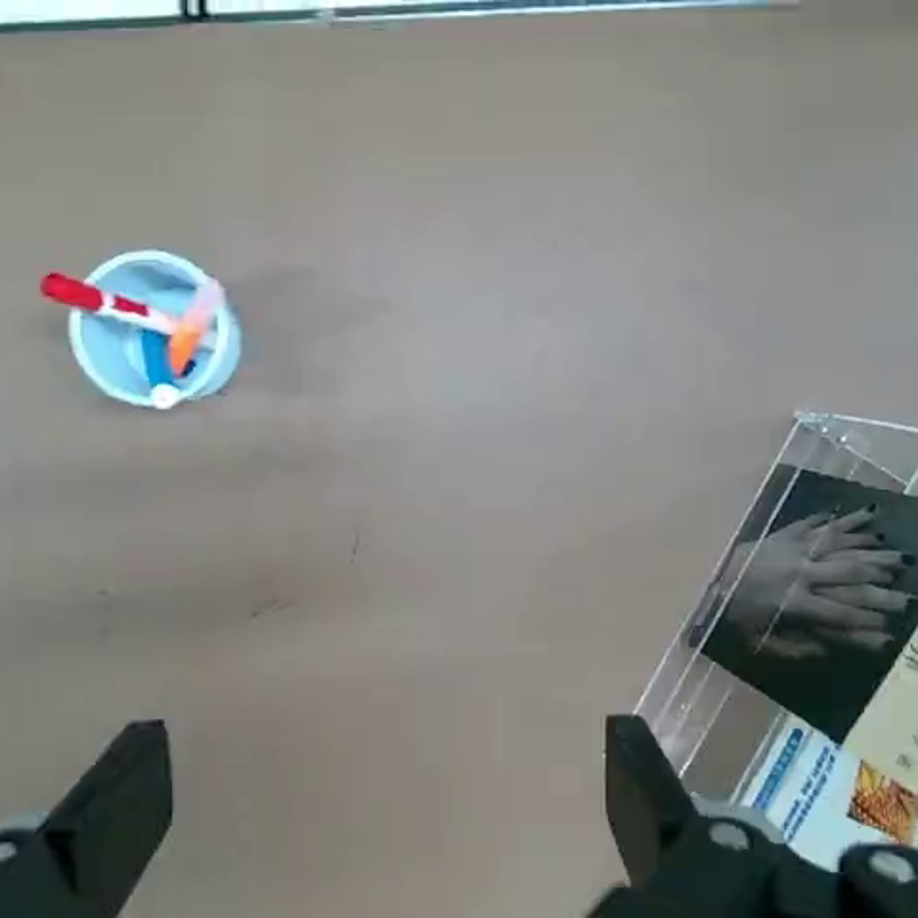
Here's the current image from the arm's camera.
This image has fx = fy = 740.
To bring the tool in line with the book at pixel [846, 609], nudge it right.
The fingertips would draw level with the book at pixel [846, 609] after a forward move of 12.7 inches.
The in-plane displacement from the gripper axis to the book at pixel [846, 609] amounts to 10.9 inches right and 3.1 inches down.
